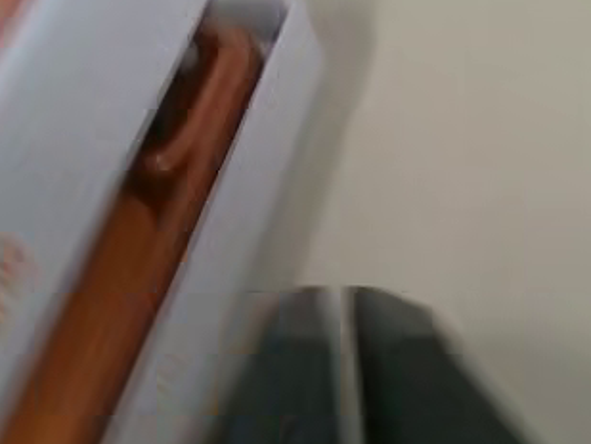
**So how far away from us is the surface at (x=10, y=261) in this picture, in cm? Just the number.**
10.4

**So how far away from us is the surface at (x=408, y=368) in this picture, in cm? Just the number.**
7.2

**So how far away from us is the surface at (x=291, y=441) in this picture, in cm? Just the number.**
6.5

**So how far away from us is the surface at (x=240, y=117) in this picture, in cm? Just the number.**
14.8

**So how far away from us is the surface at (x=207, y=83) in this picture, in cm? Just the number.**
14.8

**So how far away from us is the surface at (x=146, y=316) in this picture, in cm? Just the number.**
12.5

